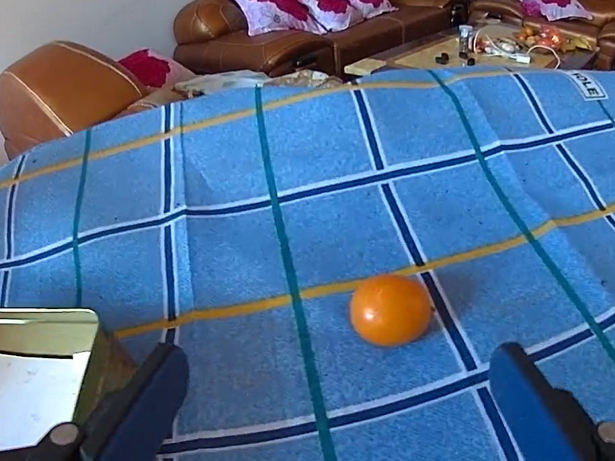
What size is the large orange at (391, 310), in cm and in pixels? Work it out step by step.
Real size ≈ 4.1 cm
Opposite edges: (350, 310), (432, 310)
Apparent size = 432 - 350 = 82 px
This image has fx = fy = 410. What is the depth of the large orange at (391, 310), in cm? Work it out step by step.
Distance = focal length * real size / apparent size = 410 * 4.1 / 82 = 20.5 cm
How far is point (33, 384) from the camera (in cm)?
18.5
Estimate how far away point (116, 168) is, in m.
0.289
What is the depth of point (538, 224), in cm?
25.4
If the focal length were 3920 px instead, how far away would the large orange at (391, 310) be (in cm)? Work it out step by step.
Distance = focal length * real size / apparent size = 3920 * 4.1 / 82 = 196.0 cm
